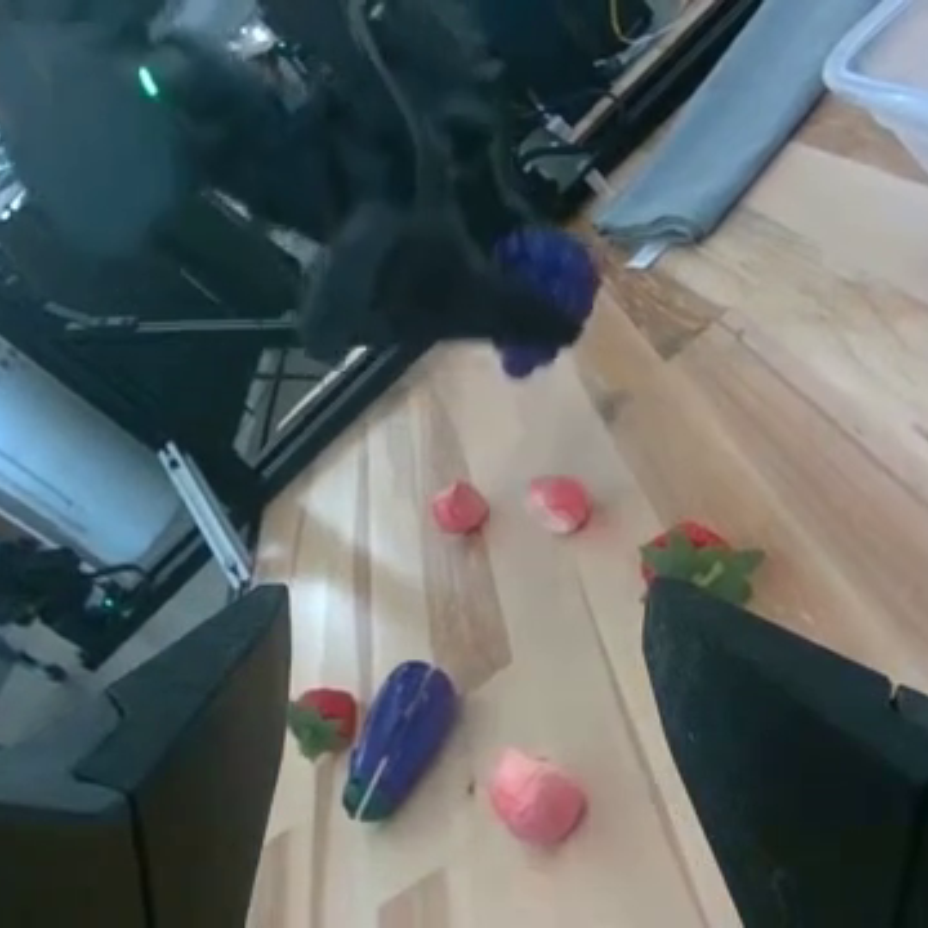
<question>Of the two, the strawberry at (326,707) and the purple eggplant at (413,707), which is closest to the camera?</question>
<answer>the purple eggplant</answer>
<question>Set the gripper width for the purple eggplant at (413,707): how wide is it?</question>
<answer>around 0.033 m</answer>
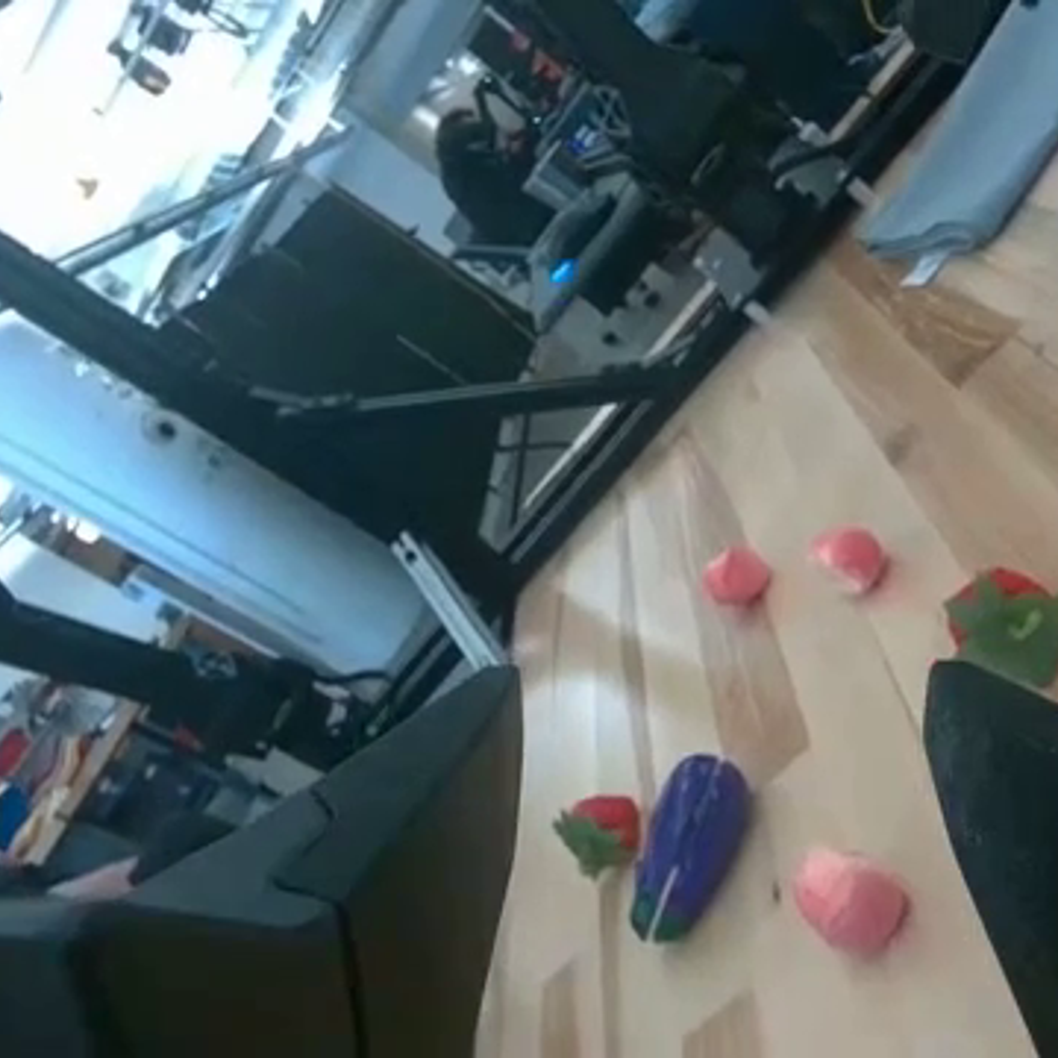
<question>Of the two, the red strawberry at (595,827) and the purple eggplant, which is closest to the camera?</question>
<answer>the purple eggplant</answer>
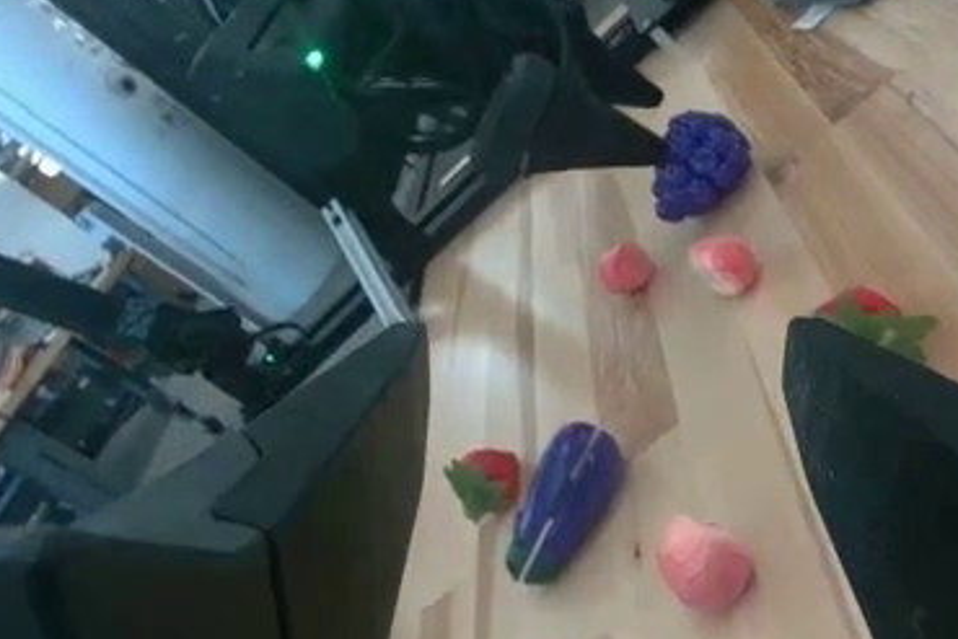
<question>Of the two, the strawberry at (482,474) and the purple eggplant, which is closest to the camera?</question>
<answer>the purple eggplant</answer>
